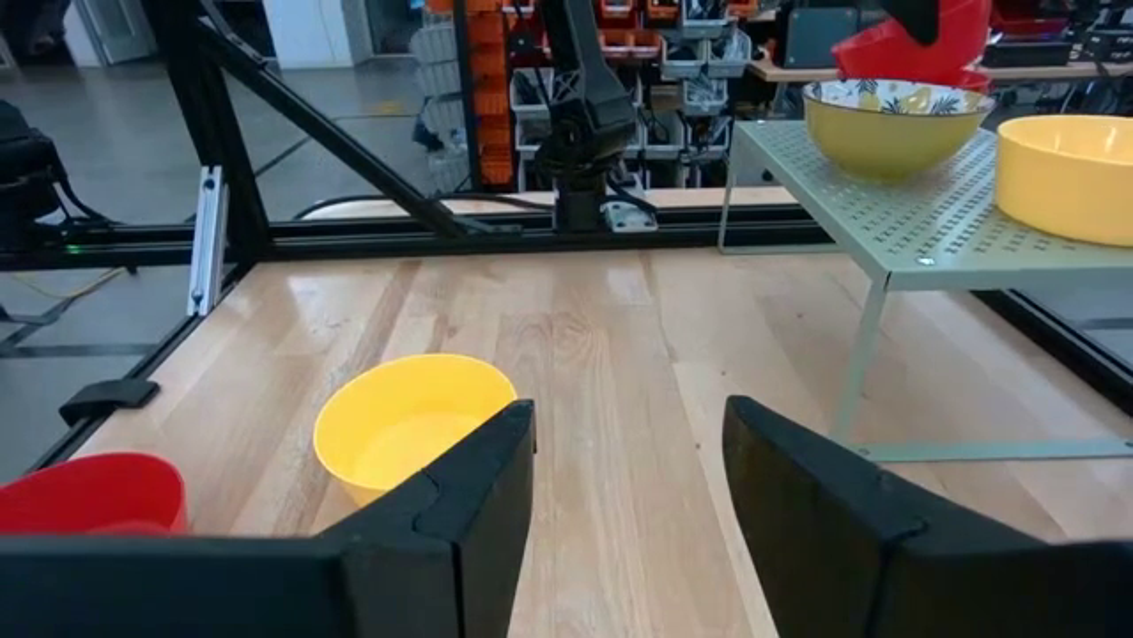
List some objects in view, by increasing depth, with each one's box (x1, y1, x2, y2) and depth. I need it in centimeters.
1. yellow bowl: [995, 115, 1133, 246], 29.6 cm
2. red bowl: [0, 452, 188, 535], 32.2 cm
3. yellow bowl: [804, 80, 995, 183], 34.8 cm
4. yellow bowl: [313, 354, 517, 505], 39.1 cm
5. gray storage bin: [680, 0, 729, 39], 192.0 cm
6. gray storage bin: [706, 28, 752, 78], 198.2 cm
7. gray storage bin: [660, 37, 708, 80], 198.6 cm
8. gray storage bin: [682, 76, 728, 117], 204.5 cm
9. orange storage bin: [471, 46, 506, 78], 232.3 cm
10. orange storage bin: [474, 76, 508, 115], 239.5 cm
11. orange storage bin: [476, 115, 512, 149], 248.3 cm
12. orange storage bin: [480, 145, 513, 184], 254.9 cm

